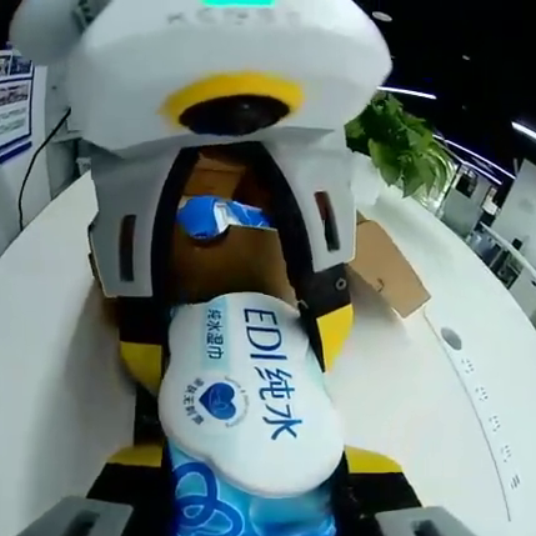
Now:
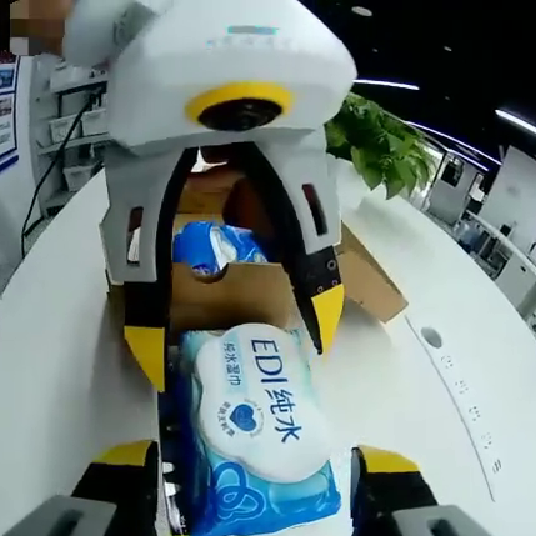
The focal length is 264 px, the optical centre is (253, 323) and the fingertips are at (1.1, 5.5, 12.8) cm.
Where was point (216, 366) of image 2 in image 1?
[193, 334]
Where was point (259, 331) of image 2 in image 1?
[255, 300]
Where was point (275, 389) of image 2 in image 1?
[269, 367]
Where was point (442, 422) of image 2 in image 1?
[462, 431]
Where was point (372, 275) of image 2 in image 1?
[393, 258]
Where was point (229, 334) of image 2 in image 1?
[217, 300]
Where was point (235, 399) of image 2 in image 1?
[211, 375]
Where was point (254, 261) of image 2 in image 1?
[259, 227]
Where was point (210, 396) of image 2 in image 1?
[178, 370]
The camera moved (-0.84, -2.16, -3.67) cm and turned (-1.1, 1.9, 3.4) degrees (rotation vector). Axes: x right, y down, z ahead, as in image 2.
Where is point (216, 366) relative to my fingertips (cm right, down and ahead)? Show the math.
Match in image 1: (193, 334)
Lens distortion: small
With the camera's turn undone = (193, 334) rotated by (1.1, -1.9, -3.4) degrees = (184, 333)
Parallax in y = 333 - 366 = -33 px
Pixels from centre = 333 - 323 = 10 px
Depth = (focal length · move down - pixels from centre · move ahead) / parallax = (264 · (-2.16) - 10 · (-3.67)) / (-33) = (-570.24 - (-36.7)) / (-33) = -533.54 / (-33) = 16.2 cm
Right of the camera = (x - centre x) · depth / focal length = (216 - 253) · 16.2 / 264 = -2.3 cm
Down from the camera = (y - centre y) · depth / focal length = (366 - 323) · 16.2 / 264 = 2.6 cm
Offset = (right, down, depth) - fingertips = (-2.3, 2.6, 16.2) - (1.1, 5.5, 12.8) = (-3.4, -2.9, 3.4) cm
Between the fingers? no
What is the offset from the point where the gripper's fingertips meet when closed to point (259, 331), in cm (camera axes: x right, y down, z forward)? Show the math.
Match in image 1: (255, 300)
Lens distortion: small
With the camera's turn undone = (255, 300) rotated by (1.1, -1.9, -3.4) degrees = (245, 295)
Parallax in y = 295 - 331 = -36 px
Pixels from centre = 295 - 323 = -28 px
Depth = (focal length · move down - pixels from centre · move ahead) / parallax = (264 · (-2.16) - (-28) · (-3.67)) / (-36) = (-570.24 - 102.76) / (-36) = -673 / (-36) = 18.7 cm
Right of the camera = (x - centre x) · depth / focal length = (259 - 253) · 18.7 / 264 = 0.4 cm
Down from the camera = (y - centre y) · depth / focal length = (331 - 323) · 18.7 / 264 = 0.6 cm
Offset = (right, down, depth) - fingertips = (0.4, 0.6, 18.7) - (1.1, 5.5, 12.8) = (-0.7, -4.9, 5.9) cm
Between the fingers? no
